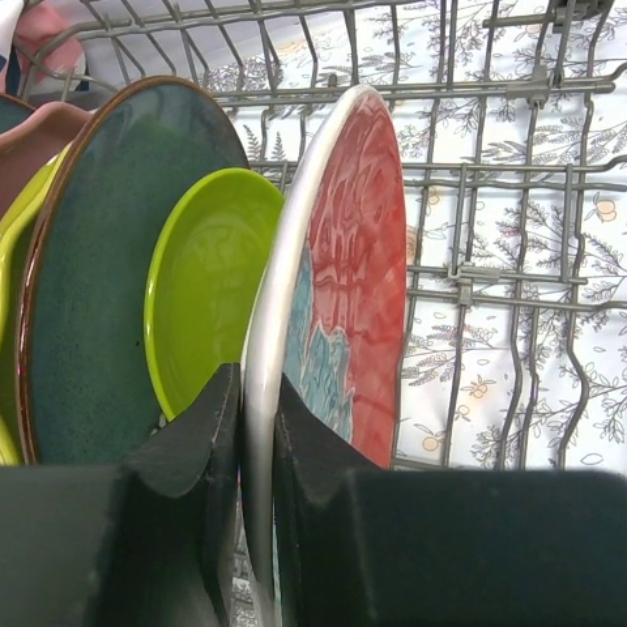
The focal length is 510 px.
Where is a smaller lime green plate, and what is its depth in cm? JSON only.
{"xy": [217, 235], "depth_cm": 25.1}
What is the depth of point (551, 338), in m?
0.291
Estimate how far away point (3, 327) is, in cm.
16.9
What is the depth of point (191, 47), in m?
0.378
